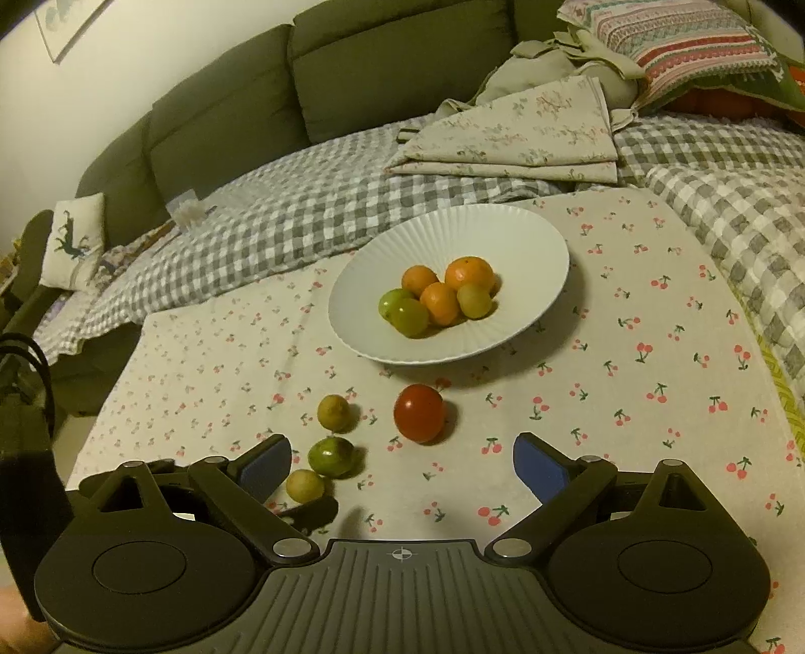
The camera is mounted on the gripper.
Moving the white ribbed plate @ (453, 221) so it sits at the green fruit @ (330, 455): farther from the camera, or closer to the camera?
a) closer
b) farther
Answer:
a)
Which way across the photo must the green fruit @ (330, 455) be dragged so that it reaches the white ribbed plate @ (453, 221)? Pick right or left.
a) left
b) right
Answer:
b)
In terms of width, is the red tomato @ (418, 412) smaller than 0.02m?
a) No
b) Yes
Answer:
a)
